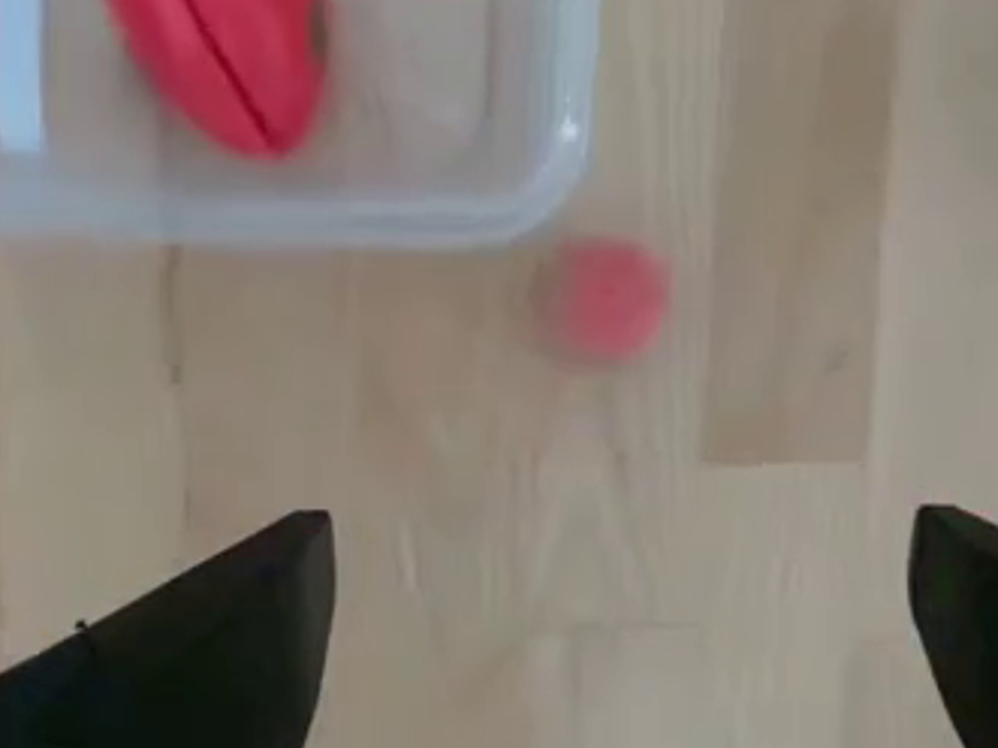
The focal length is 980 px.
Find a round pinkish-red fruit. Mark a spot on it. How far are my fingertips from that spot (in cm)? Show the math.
Where the fingertips would meet: at (621, 549), depth ~ 10.9 cm
Round pinkish-red fruit: at (604, 300), depth ~ 26.0 cm
Ahead = object depth - fingertip depth = 26.0 - 10.9 = 15.1 cm
Right of the fingertips ~ 1.0 cm
Down from the fingertips ~ -4.1 cm
Total distance = sqrt(ahead**2 + right**2 + down**2) = sqrt(15.1**2 + 1.0**2 + (-4.1)**2) = 15.7 cm
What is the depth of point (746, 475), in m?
0.27
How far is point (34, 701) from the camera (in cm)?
6.3
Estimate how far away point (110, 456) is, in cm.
25.3
